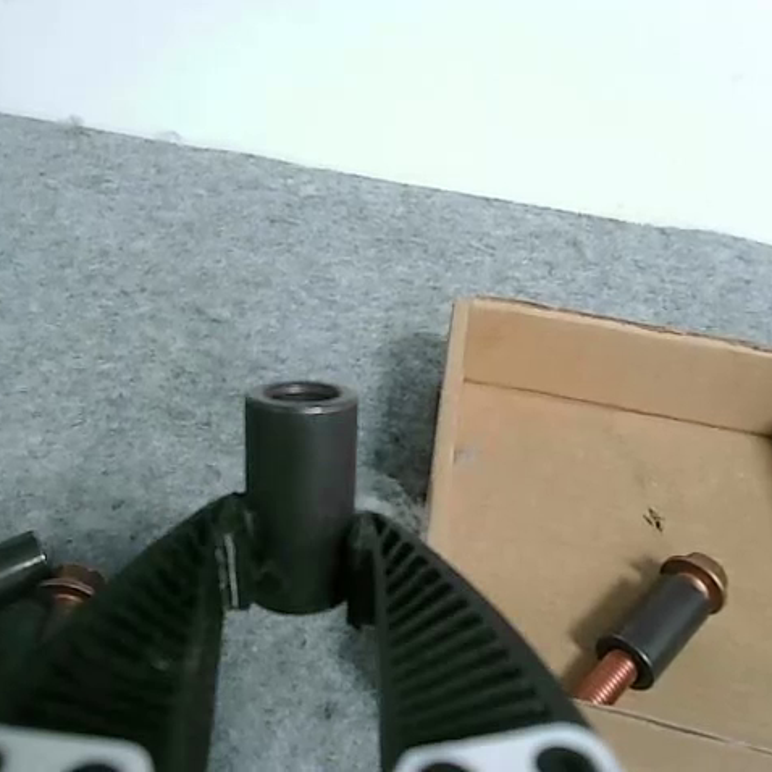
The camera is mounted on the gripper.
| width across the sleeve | 19 mm |
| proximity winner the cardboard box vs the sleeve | The sleeve |
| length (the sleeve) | 40 mm |
